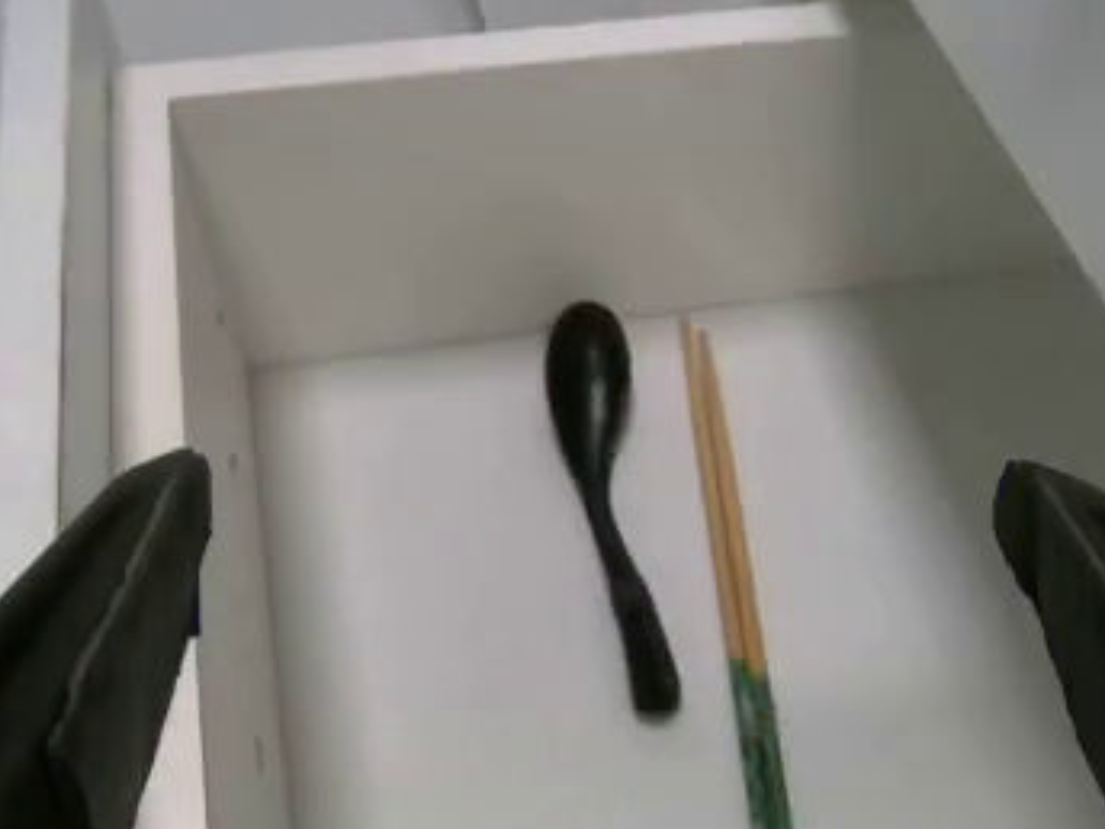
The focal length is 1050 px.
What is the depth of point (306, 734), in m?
0.364
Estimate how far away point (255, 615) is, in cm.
34.2
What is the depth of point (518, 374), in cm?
43.9
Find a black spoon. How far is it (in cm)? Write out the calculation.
Location: (589, 345)
Endpoints: (577, 307), (641, 713)
Span in the image = sqrt((641 - 577)**2 + (713 - 307)**2) = 411 px
Real span ~ 16.1 cm
Distance from the camera = focal length * real span / span in the image = 1050 * 16.1 / 411 = 41.1 cm
